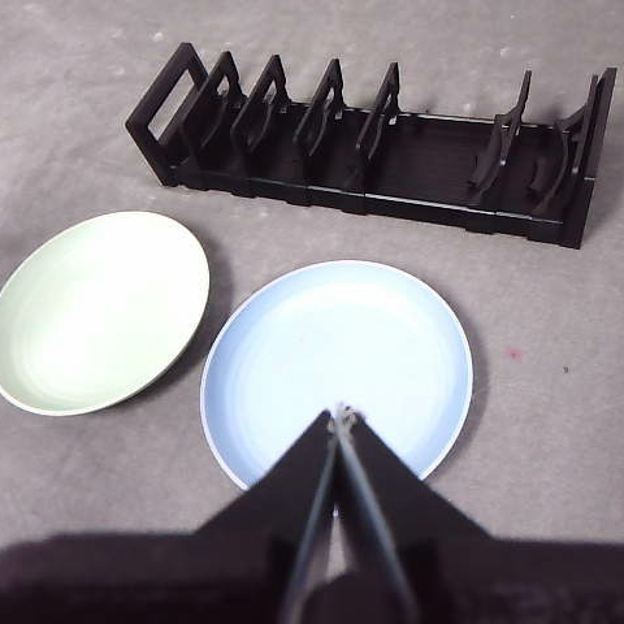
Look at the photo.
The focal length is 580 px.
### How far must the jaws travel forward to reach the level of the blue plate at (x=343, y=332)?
31.5 cm.

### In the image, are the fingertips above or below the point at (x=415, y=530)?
The fingertips appear above the point at (x=415, y=530) in the image.

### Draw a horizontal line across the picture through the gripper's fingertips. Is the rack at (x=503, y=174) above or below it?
The rack at (x=503, y=174) appears above the gripper's fingertips in the picture.

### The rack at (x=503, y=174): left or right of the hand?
Right, judging by the image.

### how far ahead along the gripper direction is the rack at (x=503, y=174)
About 39.7 cm along the axis.

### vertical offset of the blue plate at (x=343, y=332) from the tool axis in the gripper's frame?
Go 11.4 cm down.

